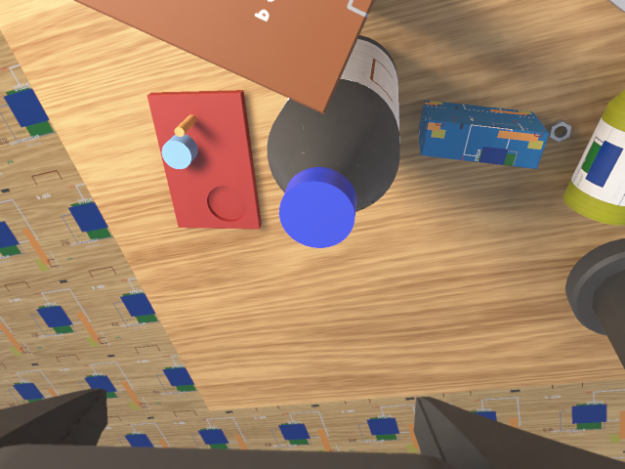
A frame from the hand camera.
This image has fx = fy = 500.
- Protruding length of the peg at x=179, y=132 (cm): 2.8
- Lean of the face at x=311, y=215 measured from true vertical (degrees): 90
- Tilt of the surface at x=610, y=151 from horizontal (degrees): 49
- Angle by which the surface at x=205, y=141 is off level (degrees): 0
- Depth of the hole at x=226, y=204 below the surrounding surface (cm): 0.4
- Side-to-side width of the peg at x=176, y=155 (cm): 2.4
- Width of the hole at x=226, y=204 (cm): 3.4
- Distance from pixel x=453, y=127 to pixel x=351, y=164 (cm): 14.0
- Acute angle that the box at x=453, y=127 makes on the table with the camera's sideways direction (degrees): 4
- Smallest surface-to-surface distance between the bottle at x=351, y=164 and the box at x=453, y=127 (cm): 2.1
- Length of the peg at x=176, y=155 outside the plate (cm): 1.5
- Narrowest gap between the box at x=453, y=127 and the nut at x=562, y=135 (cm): 1.4
